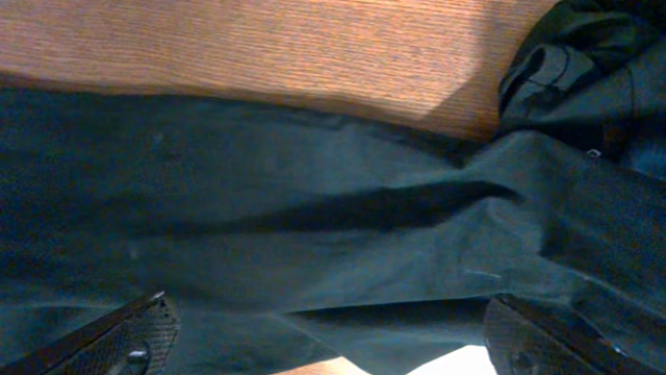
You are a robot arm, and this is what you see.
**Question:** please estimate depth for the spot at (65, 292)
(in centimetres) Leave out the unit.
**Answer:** 32.4

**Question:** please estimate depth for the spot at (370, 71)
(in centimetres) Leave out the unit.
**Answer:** 25.9

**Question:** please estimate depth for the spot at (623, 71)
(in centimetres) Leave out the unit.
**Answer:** 19.5

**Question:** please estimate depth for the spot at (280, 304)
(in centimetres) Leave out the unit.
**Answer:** 29.5

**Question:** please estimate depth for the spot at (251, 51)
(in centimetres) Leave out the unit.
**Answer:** 26.5

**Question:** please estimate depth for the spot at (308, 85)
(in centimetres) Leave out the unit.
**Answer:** 26.6

